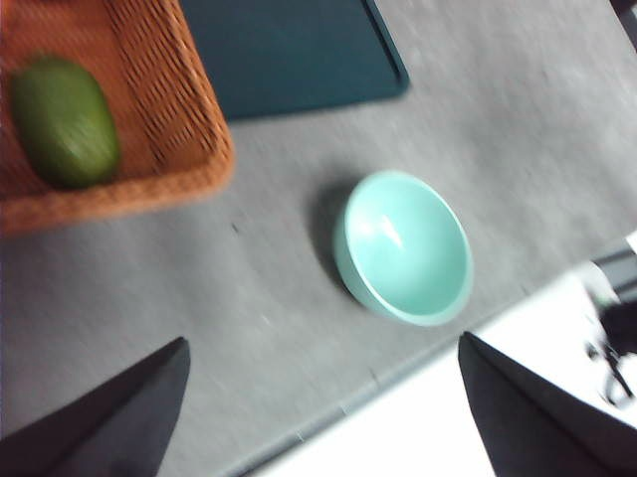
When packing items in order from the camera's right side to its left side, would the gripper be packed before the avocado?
yes
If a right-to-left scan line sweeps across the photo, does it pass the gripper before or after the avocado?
before
